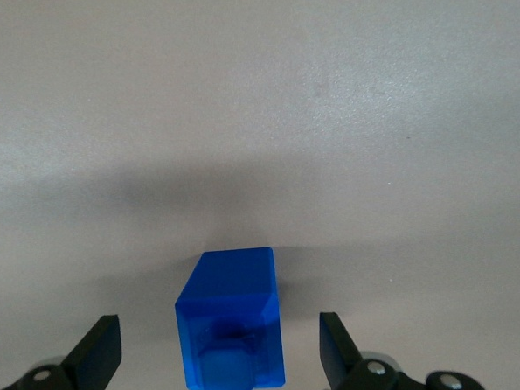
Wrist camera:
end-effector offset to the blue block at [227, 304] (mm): 2 right, 5 up, 4 back
